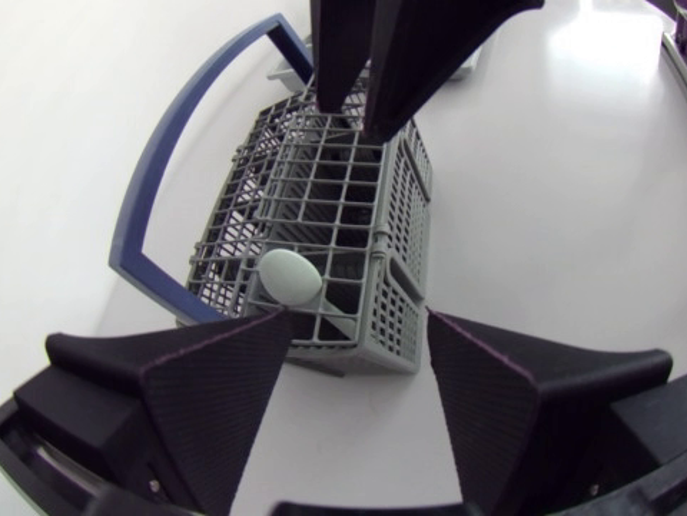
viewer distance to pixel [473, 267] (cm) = 25.6
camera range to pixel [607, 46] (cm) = 27.9
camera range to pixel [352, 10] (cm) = 12.8
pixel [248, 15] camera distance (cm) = 66.1
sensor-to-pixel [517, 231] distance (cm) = 25.0
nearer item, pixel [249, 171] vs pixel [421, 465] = pixel [421, 465]
